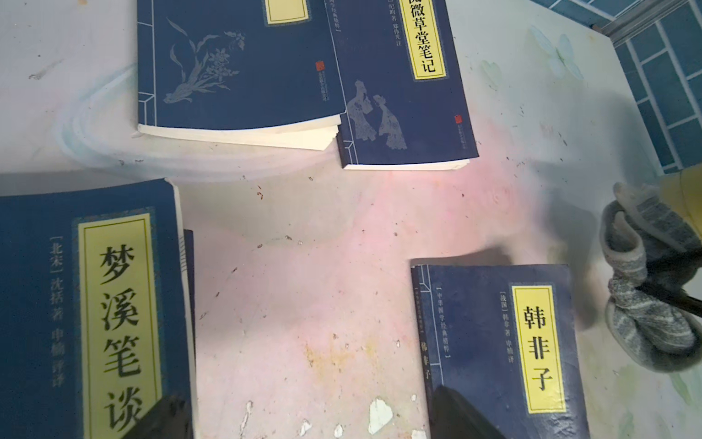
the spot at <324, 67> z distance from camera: 8.3 inches.
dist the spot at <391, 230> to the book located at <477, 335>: 3.8 inches.
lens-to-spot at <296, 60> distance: 8.3 inches.
